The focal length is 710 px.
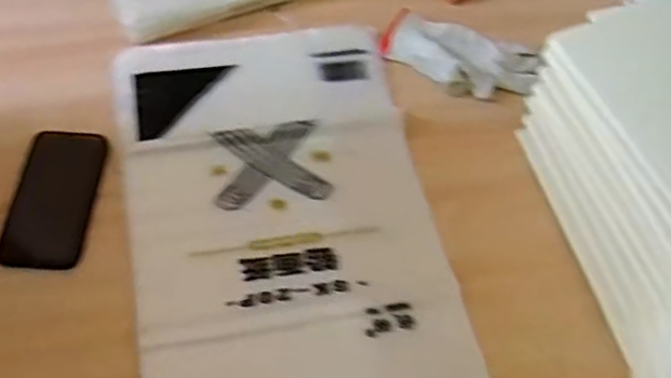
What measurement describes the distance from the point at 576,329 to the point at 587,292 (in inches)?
1.46

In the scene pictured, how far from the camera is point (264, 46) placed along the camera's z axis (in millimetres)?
779

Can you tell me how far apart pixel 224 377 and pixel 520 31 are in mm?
534

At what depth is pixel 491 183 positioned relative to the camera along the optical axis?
725 mm

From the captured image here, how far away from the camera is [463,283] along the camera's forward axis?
684 mm

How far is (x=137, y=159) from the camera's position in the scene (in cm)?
68.8

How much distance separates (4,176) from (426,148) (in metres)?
0.424

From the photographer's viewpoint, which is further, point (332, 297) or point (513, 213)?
point (513, 213)

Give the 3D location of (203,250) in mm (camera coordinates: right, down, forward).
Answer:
(-121, 56, 648)

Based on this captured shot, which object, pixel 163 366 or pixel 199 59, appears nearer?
pixel 163 366

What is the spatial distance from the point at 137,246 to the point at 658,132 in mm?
556

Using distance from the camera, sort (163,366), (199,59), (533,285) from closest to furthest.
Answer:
1. (163,366)
2. (533,285)
3. (199,59)

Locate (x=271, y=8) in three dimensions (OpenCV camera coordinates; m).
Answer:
(-0.075, -0.213, 0.823)

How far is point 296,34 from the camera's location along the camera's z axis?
798 mm

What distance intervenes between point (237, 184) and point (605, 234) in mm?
337

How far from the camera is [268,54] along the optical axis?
2.540 ft

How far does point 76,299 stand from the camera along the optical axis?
0.610 meters

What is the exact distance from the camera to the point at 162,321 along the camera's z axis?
0.607 m

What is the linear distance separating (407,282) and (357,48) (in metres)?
0.286

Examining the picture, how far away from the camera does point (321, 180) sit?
2.291ft

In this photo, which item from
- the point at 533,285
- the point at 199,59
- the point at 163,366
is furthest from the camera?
the point at 199,59

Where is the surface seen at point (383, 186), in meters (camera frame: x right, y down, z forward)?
(0.045, -0.003, 0.695)
